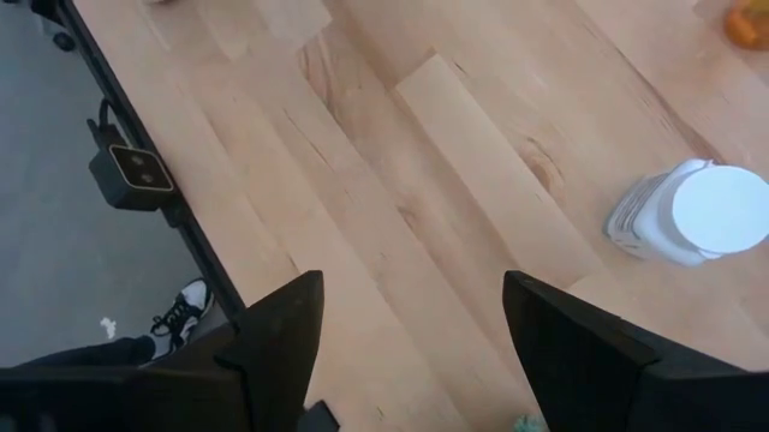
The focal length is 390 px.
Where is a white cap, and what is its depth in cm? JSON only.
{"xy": [722, 196], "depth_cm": 17.0}
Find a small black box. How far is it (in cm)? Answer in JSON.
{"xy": [129, 172], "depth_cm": 30.5}
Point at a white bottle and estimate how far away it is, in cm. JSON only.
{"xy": [690, 216], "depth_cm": 17.3}
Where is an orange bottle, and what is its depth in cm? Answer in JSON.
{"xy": [746, 24], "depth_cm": 23.1}
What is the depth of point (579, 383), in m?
0.074
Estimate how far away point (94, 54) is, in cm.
38.6
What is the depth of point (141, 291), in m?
1.340
